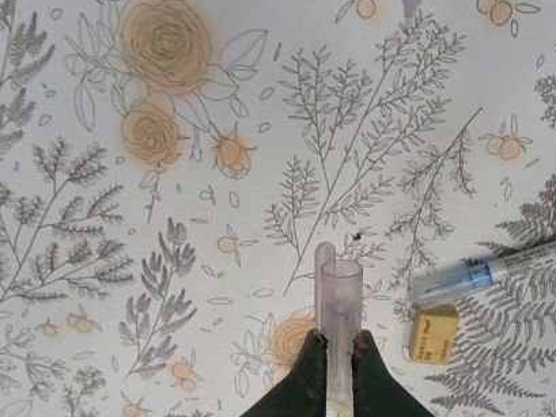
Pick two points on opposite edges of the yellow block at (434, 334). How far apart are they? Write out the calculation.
True size ~ 2.3 cm
Edge pixels: (412, 331), (454, 337)
Apparent size = sqrt((454 - 412)**2 + (337 - 331)**2) = 42 px
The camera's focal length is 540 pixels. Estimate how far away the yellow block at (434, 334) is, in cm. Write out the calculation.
Depth = focal length * true size / apparent size = 540 * 2.3 / 42 = 29.6 cm
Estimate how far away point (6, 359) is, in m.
0.310
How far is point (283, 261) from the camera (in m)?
0.284
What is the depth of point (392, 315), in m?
0.301
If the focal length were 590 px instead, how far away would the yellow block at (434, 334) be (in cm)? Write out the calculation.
Depth = focal length * true size / apparent size = 590 * 2.3 / 42 = 32.3 cm
